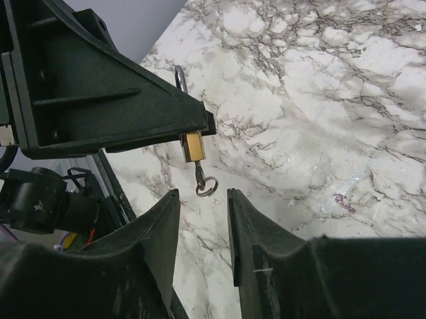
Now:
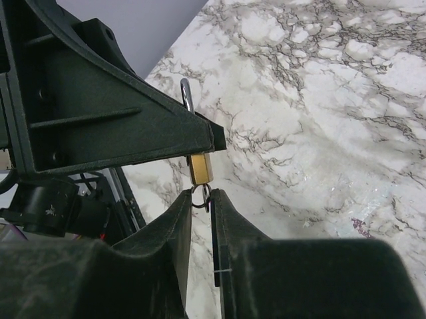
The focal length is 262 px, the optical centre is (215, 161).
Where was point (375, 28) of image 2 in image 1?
[348, 16]
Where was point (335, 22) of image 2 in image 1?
[311, 12]
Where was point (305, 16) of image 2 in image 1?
[284, 8]
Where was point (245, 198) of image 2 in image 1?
[233, 183]
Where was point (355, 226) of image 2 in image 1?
[337, 201]
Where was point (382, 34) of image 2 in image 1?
[355, 21]
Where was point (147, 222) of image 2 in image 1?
[136, 216]
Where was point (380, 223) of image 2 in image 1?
[360, 196]
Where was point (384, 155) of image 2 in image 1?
[361, 133]
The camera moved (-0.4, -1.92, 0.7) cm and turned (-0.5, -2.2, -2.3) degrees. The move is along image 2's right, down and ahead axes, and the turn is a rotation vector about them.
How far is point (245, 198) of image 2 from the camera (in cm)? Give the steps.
In image 1: (233, 183)
Lens distortion: small
Corrected for the turn = (233, 183) rotated by (0.5, 2.2, 2.3) degrees = (242, 182)
Shift in y = 182 - 198 = -16 px
Pixels from centre = 182 - 161 = 21 px
Depth = (focal length * move down - pixels from centre * move ahead) / shift = (262 * (-1.92) - 21 * 0.7) / (-16) = (-503.04 - 14.7) / (-16) = -517.74 / (-16) = 32.4 cm
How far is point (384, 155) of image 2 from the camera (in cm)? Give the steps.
In image 1: (361, 133)
Lens distortion: small
Corrected for the turn = (361, 133) rotated by (0.5, 2.2, 2.3) degrees = (376, 136)
Shift in y = 136 - 155 = -19 px
Pixels from centre = 136 - 161 = -25 px
Depth = (focal length * move down - pixels from centre * move ahead) / shift = (262 * (-1.92) - (-25) * 0.7) / (-19) = (-503.04 - (-17.5)) / (-19) = -485.54 / (-19) = 25.6 cm
